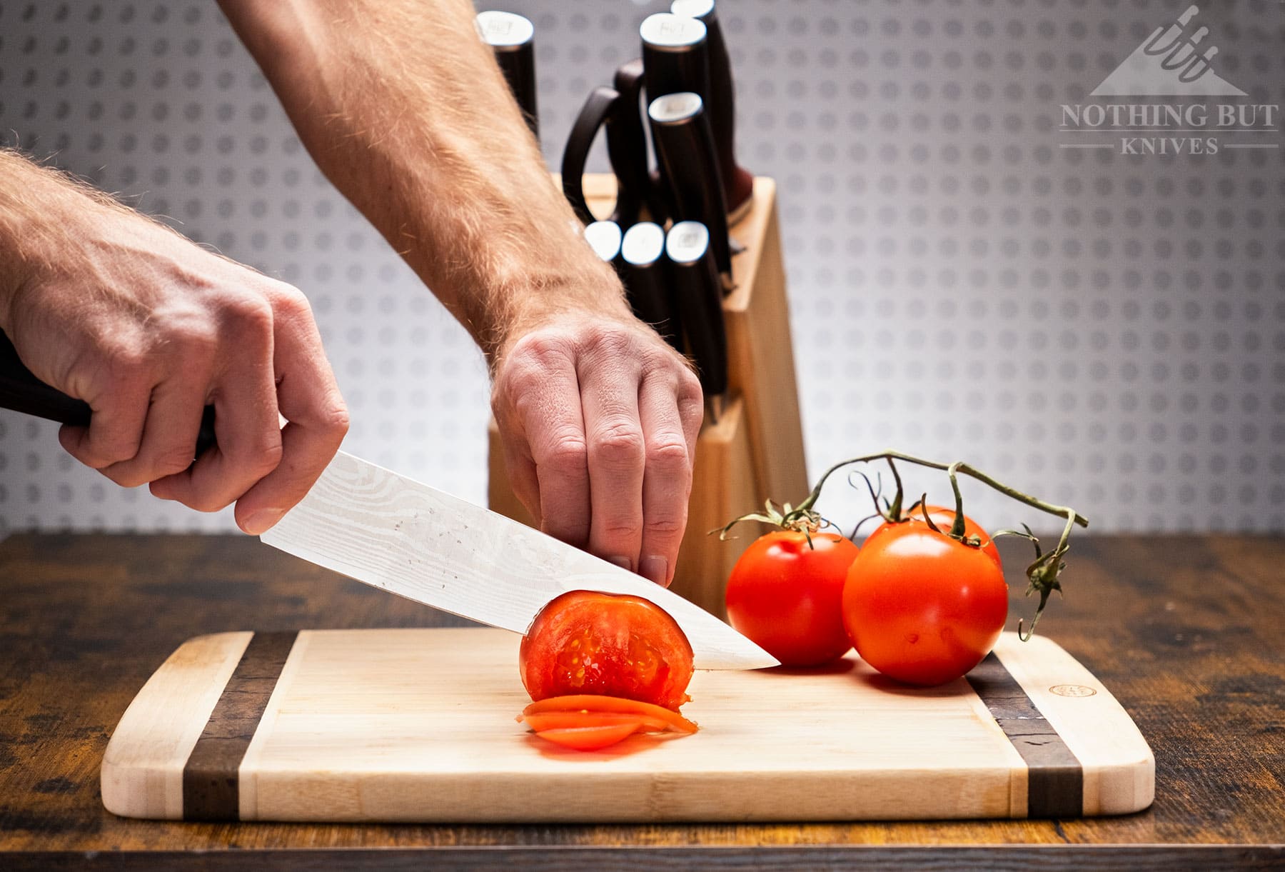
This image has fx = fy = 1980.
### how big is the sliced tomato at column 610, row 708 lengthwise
6.9 cm

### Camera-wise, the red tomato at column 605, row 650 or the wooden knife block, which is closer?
the red tomato

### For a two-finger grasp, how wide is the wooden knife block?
16.7 cm

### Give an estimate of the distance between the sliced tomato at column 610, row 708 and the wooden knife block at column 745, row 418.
31.1 cm

